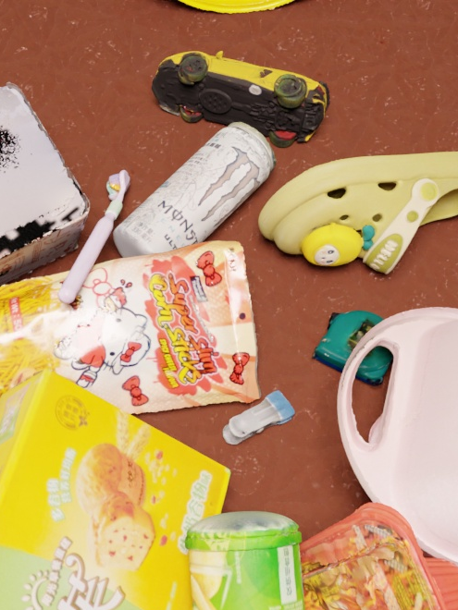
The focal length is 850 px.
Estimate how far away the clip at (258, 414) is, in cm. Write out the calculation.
Edge pixels: (225, 441), (288, 401)
True size across the line of sight ≈ 5.7 cm
Size in pixels = √((288 - 225)² + (441 - 401)²) = 75 px
Depth = focal length × true size / size in pixels = 850 × 5.7 / 75 = 64.6 cm
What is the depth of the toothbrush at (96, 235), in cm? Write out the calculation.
Edge pixels: (126, 170), (66, 304)
True size across the line of sight ≈ 11.5 cm
Size in pixels = √((126 - 66)² + (304 - 170)²) = 147 px
Depth = focal length × true size / size in pixels = 850 × 11.5 / 147 = 66.5 cm
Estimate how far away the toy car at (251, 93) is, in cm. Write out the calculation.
Edge pixels: (156, 73), (323, 119)
True size across the line of sight ≈ 15.2 cm
Size in pixels = √((323 - 156)² + (119 - 73)²) = 173 px
Depth = focal length × true size / size in pixels = 850 × 15.2 / 173 = 74.7 cm
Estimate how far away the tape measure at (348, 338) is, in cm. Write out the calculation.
Edge pixels: (326, 330), (392, 359)
True size across the line of sight ≈ 5.6 cm
Size in pixels = √((392 - 326)² + (359 - 330)²) = 72 px
Depth = focal length × true size / size in pixels = 850 × 5.6 / 72 = 66.1 cm
